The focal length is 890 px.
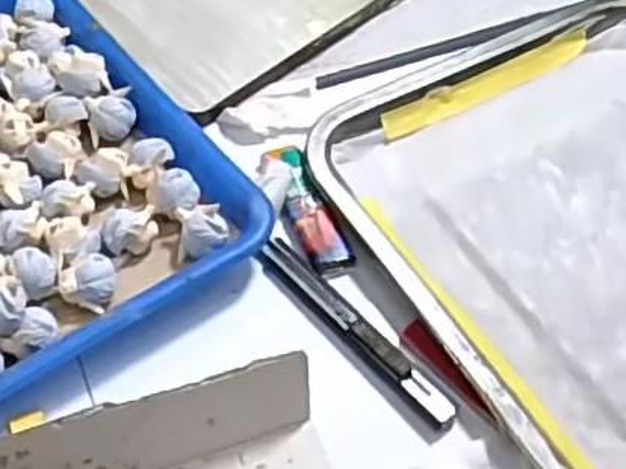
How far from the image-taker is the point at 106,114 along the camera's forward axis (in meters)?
0.471

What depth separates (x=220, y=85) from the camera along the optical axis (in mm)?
510

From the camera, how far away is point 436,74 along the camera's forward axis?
50.9 centimetres

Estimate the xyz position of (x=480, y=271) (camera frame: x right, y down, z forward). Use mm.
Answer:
(81, 18, 459)

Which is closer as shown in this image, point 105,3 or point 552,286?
point 552,286

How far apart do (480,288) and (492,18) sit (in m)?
0.187

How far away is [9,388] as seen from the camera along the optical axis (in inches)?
14.64

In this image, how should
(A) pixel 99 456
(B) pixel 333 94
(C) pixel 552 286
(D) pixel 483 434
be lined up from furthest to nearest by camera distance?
1. (B) pixel 333 94
2. (C) pixel 552 286
3. (D) pixel 483 434
4. (A) pixel 99 456

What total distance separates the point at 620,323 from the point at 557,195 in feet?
0.246

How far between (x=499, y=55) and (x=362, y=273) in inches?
6.42

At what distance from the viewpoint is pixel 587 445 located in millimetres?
414

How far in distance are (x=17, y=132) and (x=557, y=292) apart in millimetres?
281

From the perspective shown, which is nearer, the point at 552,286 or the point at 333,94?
the point at 552,286

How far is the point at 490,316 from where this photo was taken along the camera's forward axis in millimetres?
446

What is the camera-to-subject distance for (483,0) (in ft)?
1.859

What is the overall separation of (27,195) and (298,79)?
175 mm

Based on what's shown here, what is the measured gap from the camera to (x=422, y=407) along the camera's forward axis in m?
0.411

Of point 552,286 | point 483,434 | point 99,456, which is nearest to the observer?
point 99,456

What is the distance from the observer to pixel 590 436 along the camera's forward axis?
415 mm

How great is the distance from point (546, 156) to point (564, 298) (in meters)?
0.089

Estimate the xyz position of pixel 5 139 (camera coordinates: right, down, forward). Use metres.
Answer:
(-0.159, -0.049, 0.446)

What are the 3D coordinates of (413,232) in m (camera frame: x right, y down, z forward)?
(0.050, -0.001, 0.468)

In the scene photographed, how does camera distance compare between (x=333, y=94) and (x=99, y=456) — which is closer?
(x=99, y=456)
